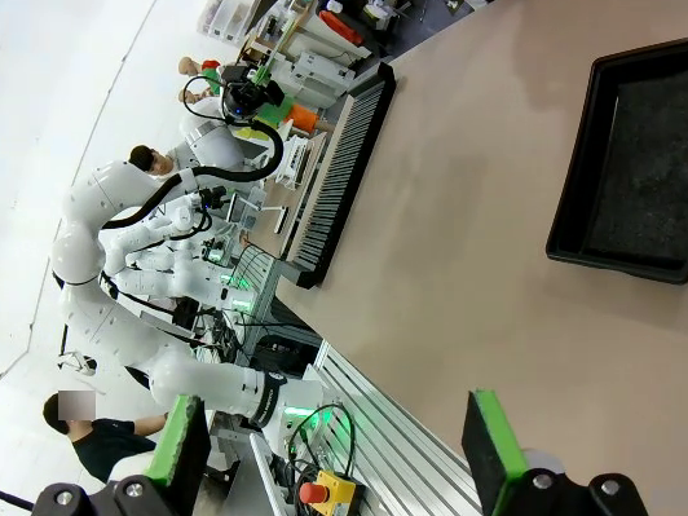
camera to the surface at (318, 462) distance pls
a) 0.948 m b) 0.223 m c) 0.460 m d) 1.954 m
a
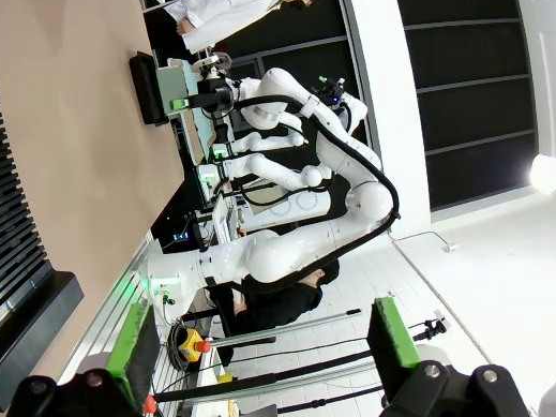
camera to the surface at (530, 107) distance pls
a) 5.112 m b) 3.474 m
a
